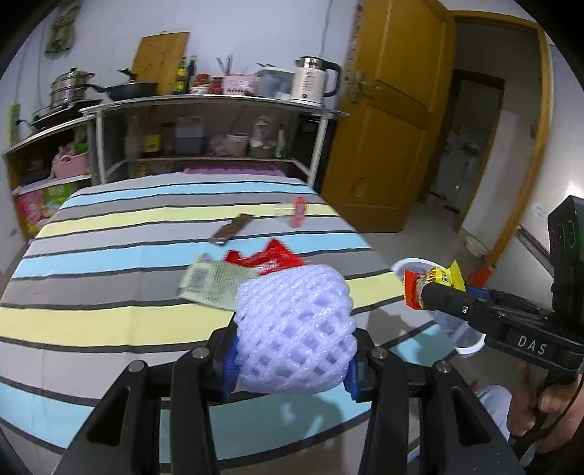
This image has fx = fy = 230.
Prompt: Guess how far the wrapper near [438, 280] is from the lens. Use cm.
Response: ~14.5 cm

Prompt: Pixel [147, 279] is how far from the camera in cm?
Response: ~20.9 cm

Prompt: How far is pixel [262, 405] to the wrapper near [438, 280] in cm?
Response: ~16.3 cm

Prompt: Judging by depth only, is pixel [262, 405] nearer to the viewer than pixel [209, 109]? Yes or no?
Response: yes

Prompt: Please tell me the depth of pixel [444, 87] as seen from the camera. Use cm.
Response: ~92.7 cm

